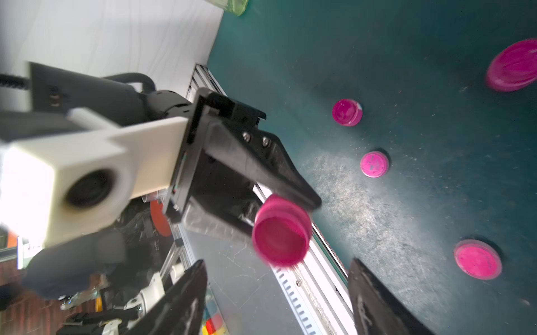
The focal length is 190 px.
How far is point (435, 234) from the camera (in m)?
0.22
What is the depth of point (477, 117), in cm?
19.3
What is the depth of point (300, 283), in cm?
34.5
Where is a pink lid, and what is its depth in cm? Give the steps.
Pixel: (478, 260)
Endpoints: (470, 275), (486, 243)
Size in pixels = √((486 - 470)² + (275 - 243)²) = 36 px
Actual size ≈ 3.5 cm
Distance from the camera = focal length · actual size / size in pixels = 190 · 3.5 / 36 = 18.5 cm
